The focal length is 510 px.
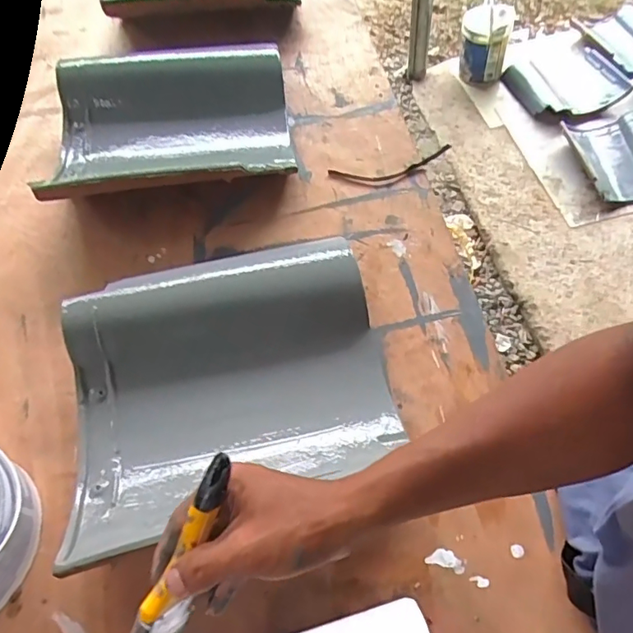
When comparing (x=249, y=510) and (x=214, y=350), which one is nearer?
(x=249, y=510)

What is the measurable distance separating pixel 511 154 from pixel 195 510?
1699mm

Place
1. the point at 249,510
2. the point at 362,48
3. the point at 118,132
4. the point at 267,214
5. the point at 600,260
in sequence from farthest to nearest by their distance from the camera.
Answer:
the point at 600,260 → the point at 362,48 → the point at 118,132 → the point at 267,214 → the point at 249,510

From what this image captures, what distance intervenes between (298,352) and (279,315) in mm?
45

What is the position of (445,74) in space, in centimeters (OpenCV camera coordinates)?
(48.6, -90.9, 192.0)

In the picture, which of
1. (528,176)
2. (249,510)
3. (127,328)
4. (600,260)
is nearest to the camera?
(249,510)

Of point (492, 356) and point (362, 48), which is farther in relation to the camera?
point (362, 48)

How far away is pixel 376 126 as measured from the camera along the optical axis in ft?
2.444

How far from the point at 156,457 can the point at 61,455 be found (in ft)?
0.354

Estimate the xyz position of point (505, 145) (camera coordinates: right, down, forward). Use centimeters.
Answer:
(63.4, -57.3, 171.7)

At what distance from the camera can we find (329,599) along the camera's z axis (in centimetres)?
44.7

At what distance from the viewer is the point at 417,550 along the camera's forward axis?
18.58 inches

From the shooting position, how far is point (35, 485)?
515 millimetres

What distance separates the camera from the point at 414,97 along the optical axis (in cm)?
186.7

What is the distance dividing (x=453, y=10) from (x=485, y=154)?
2.902ft

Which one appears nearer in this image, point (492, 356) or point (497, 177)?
point (492, 356)

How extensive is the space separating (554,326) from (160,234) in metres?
1.114

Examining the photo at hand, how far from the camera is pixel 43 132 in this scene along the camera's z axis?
0.764 metres

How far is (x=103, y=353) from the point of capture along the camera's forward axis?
534 millimetres

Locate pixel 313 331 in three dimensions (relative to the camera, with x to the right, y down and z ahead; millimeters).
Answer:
(-3, 16, 552)

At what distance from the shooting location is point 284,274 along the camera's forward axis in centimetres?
55.7

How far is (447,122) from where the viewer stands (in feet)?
5.808

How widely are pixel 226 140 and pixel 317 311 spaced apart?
30.9 cm
